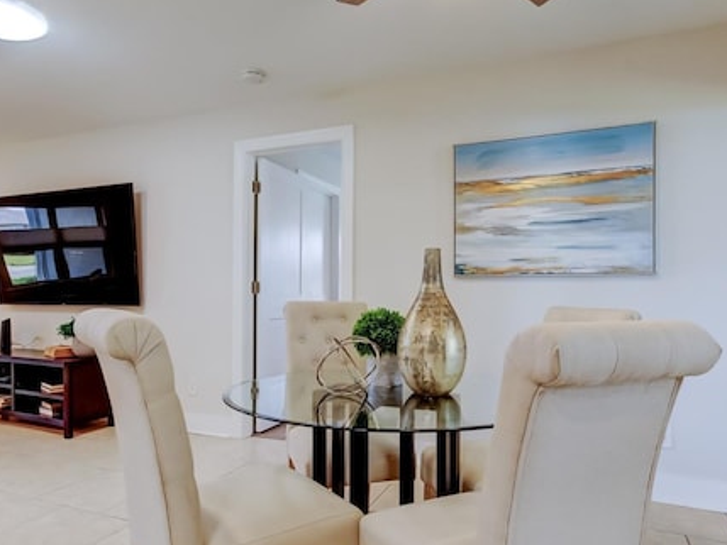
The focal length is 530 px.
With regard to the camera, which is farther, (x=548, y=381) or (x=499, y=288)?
(x=499, y=288)

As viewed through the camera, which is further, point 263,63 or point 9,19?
point 263,63

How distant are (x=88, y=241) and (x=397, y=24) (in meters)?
2.98

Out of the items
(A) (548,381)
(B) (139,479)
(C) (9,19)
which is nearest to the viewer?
(A) (548,381)

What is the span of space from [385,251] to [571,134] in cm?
123

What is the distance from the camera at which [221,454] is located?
334 centimetres

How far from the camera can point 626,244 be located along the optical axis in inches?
109

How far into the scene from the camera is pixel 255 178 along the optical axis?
382 cm

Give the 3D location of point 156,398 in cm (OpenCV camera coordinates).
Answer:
(-46, 28, 115)

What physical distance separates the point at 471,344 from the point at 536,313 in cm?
40

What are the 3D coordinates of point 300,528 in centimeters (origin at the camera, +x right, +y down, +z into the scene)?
(-16, 65, 133)

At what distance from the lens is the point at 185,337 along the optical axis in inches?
155

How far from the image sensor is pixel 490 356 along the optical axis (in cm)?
306

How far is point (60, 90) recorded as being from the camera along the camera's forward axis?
3.38 metres

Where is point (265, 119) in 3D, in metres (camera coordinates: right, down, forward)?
(-0.70, -1.08, 3.69)

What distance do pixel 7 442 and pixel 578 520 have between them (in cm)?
391

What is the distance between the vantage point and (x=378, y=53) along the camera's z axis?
2.92 metres

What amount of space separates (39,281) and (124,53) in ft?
8.17

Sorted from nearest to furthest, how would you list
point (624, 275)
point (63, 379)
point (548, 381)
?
point (548, 381), point (624, 275), point (63, 379)

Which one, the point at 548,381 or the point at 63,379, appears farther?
the point at 63,379

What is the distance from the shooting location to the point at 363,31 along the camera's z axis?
267 centimetres

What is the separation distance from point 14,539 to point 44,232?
2.91 m

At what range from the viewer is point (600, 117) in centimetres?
287
